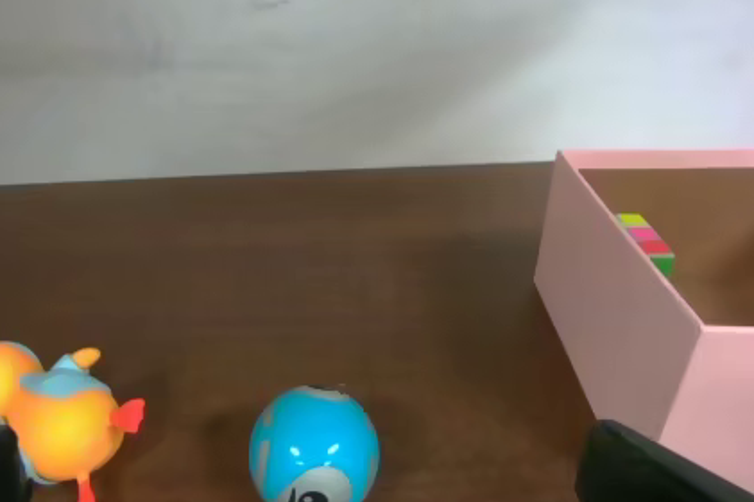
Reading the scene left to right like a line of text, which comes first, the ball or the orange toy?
the orange toy

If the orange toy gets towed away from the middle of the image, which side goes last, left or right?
right

